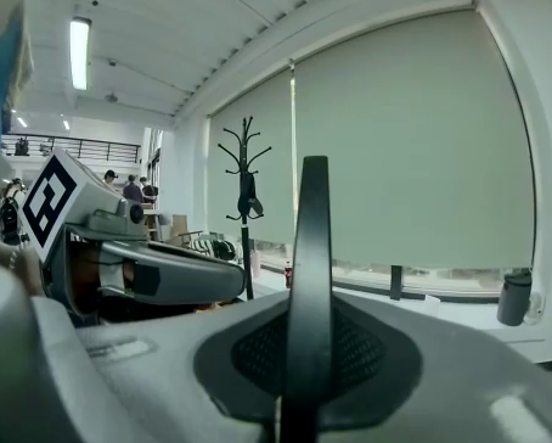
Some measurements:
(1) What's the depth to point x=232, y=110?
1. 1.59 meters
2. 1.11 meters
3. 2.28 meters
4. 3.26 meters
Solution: 3
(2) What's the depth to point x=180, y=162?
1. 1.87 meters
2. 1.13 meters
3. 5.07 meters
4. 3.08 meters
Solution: 4
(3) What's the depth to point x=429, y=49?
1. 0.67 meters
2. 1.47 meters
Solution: 1
